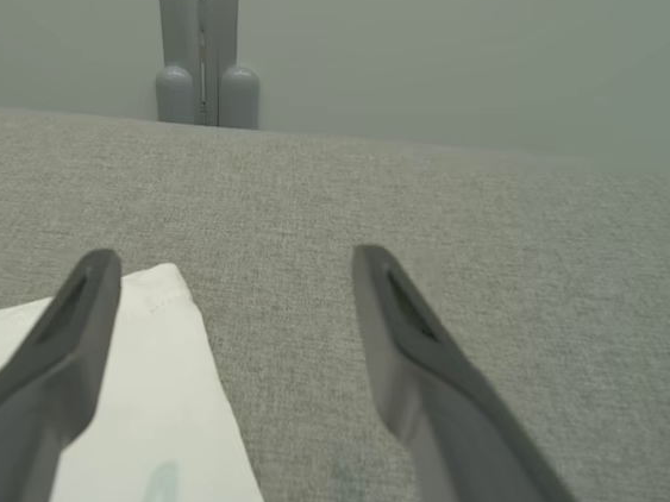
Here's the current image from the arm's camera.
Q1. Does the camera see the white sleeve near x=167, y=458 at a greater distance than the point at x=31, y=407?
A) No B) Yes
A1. B

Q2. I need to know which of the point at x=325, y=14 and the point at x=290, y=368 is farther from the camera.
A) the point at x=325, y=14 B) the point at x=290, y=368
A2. A

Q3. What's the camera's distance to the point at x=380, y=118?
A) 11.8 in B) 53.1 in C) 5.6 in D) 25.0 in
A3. D

